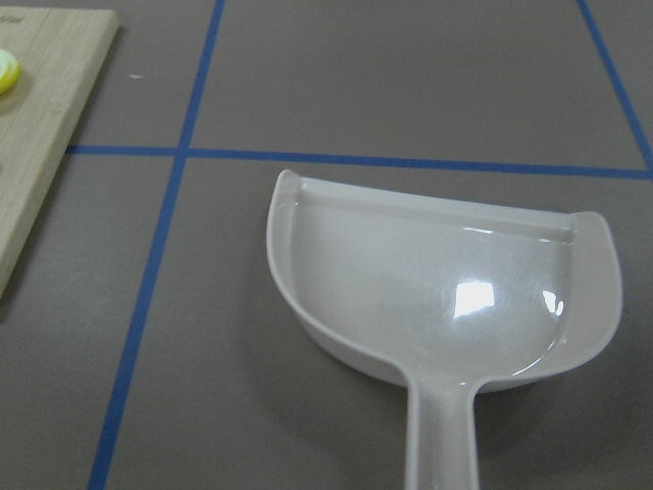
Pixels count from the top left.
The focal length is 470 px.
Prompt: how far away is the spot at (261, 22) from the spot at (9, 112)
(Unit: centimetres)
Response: 25.1cm

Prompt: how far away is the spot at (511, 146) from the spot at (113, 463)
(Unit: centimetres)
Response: 37.5cm

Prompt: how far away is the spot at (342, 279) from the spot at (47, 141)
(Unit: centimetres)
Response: 26.2cm

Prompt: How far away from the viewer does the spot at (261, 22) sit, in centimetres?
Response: 49.1cm

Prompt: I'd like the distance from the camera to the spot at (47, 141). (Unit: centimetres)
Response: 38.0cm

